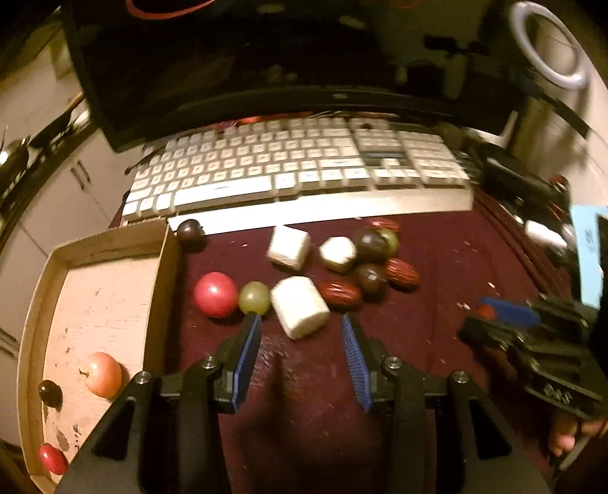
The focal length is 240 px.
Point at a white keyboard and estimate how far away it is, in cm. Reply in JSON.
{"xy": [296, 167], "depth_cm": 22.6}
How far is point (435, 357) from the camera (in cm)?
13.5
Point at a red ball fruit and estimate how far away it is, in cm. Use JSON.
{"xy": [214, 294], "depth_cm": 14.5}
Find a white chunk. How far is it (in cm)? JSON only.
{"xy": [298, 306], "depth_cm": 13.8}
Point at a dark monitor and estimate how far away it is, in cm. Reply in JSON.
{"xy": [265, 61], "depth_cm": 20.7}
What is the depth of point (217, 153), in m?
0.238
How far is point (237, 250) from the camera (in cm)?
19.9
